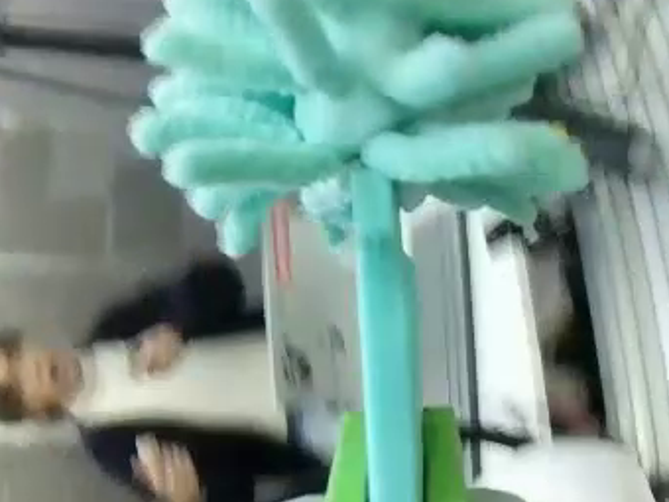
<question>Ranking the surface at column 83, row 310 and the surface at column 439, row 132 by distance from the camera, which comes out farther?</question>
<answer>The surface at column 83, row 310.</answer>
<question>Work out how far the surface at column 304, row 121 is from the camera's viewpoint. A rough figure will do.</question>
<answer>Looks like 12 centimeters.</answer>
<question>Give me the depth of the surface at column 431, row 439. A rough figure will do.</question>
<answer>Depth: 13 centimeters.</answer>
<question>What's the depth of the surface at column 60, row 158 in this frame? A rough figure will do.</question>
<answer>252 centimeters from the camera.</answer>
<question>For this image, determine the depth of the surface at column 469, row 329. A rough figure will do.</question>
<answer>87 centimeters.</answer>
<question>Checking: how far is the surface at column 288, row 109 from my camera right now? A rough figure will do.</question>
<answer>12 centimeters or so.</answer>
